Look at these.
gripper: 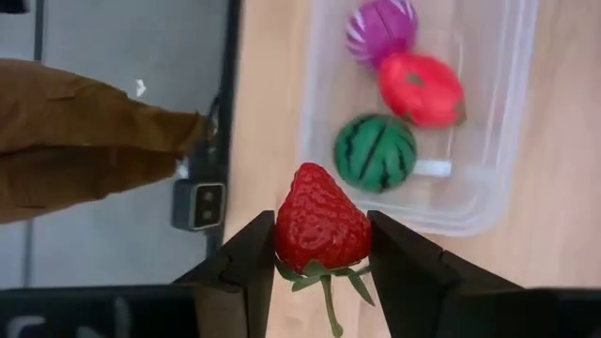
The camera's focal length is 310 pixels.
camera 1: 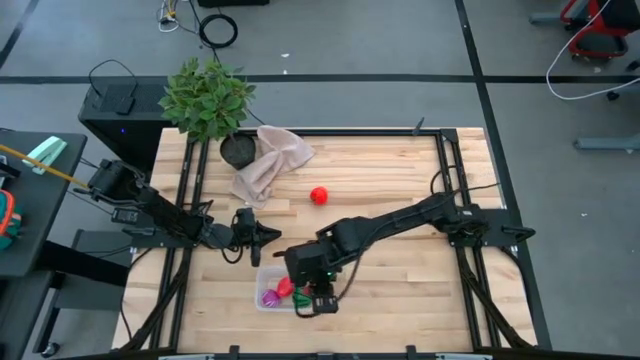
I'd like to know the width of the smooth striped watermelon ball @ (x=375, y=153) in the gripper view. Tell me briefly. I'd put it at 2.2 inches.
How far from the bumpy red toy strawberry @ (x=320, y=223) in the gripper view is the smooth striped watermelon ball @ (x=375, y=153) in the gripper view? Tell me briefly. I get 5.0 inches.
